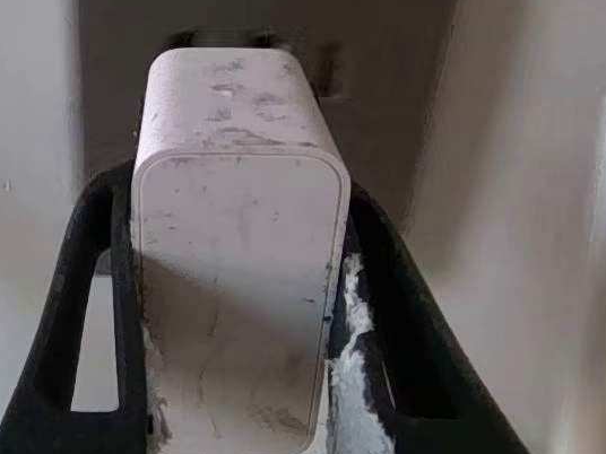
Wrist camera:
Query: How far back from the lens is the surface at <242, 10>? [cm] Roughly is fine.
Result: Roughly 16 cm from the viewpoint.
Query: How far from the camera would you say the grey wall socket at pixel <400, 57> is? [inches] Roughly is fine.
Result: It's about 7 in away.
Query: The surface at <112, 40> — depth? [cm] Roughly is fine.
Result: Looks like 16 cm.
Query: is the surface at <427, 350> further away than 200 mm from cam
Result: No.
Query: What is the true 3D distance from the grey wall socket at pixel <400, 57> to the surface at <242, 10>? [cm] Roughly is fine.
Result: My estimate is 4 cm.
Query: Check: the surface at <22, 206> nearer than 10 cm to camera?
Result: No.
